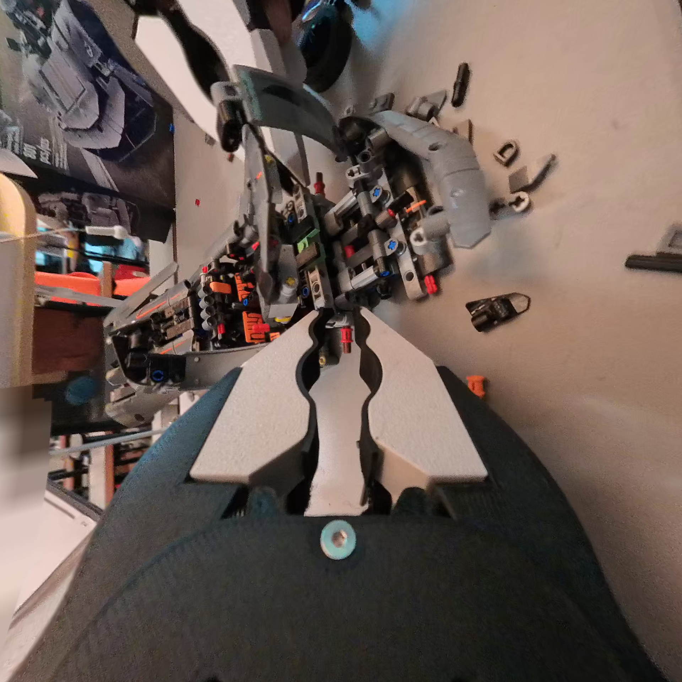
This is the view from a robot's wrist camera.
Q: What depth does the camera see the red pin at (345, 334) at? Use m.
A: 0.164 m.
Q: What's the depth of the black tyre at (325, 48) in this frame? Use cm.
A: 19.0 cm.
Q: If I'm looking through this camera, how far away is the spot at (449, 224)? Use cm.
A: 9.3 cm.
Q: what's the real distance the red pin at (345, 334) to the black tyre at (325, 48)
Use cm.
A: 19.2 cm.
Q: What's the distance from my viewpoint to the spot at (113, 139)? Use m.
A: 0.410 m.
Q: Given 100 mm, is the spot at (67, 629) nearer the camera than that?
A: Yes.
